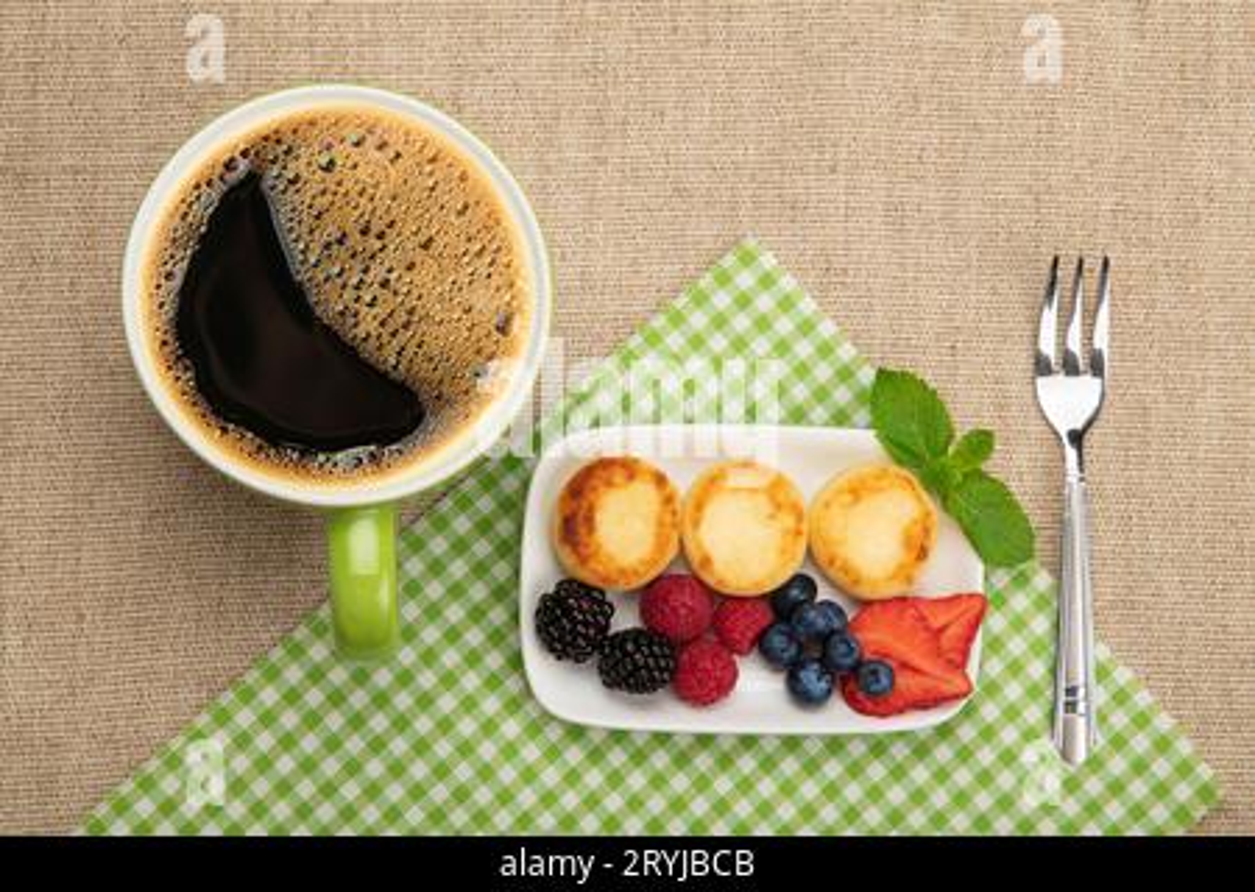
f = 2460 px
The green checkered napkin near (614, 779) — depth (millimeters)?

721 mm

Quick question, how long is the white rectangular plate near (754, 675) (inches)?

5.2 in

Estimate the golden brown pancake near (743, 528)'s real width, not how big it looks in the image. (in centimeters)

3.8 cm

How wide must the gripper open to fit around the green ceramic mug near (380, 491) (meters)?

0.104 m

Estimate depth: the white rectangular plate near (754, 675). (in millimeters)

712 mm

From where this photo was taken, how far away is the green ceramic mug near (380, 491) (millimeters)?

642 mm

